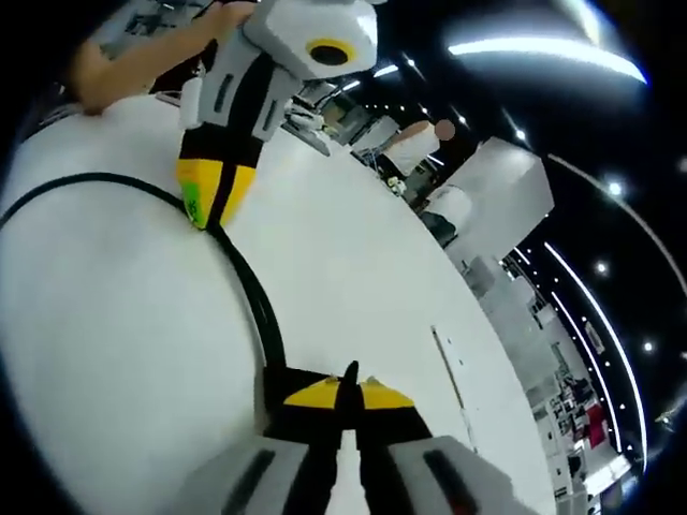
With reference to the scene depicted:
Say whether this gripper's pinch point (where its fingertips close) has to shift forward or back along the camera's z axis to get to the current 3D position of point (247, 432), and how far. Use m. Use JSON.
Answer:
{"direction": "back", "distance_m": 0.056}

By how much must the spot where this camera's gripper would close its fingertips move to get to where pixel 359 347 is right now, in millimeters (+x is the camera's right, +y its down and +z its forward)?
(-2, 0, 35)

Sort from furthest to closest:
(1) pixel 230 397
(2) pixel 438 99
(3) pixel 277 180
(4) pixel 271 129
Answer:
1. (2) pixel 438 99
2. (3) pixel 277 180
3. (4) pixel 271 129
4. (1) pixel 230 397

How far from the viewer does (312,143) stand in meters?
0.646

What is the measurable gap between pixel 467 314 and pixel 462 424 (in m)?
0.368

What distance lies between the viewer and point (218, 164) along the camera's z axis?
4.32 inches

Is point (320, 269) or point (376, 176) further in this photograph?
point (376, 176)

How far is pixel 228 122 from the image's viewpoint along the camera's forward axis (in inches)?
3.90

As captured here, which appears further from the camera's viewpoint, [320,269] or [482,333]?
[482,333]

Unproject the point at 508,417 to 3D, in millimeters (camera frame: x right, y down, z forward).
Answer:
(291, 262, 264)

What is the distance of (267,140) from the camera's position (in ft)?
0.448

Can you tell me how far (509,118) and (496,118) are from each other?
0.880 feet

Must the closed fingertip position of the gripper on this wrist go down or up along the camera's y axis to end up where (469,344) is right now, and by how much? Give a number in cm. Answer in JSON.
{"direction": "down", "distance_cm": 7.6}

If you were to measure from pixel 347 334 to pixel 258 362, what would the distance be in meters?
0.077

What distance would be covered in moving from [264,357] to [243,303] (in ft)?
0.113

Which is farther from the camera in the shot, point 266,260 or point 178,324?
point 266,260

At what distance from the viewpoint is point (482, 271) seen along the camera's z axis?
2.118 metres

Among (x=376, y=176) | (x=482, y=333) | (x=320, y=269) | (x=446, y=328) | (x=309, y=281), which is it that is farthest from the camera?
(x=376, y=176)

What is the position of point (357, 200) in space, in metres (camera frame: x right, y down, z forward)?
(0.025, -0.161, 0.486)

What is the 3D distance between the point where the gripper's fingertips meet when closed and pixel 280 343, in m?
0.051

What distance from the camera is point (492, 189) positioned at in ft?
7.557

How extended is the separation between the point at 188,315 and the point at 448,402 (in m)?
0.232

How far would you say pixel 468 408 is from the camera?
20.1cm

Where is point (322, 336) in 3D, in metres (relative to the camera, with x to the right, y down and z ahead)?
(-0.016, 0.043, 0.146)

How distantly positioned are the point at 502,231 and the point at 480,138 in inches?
73.58

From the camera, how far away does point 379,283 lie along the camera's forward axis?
261 mm

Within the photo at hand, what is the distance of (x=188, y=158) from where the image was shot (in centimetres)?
9.6
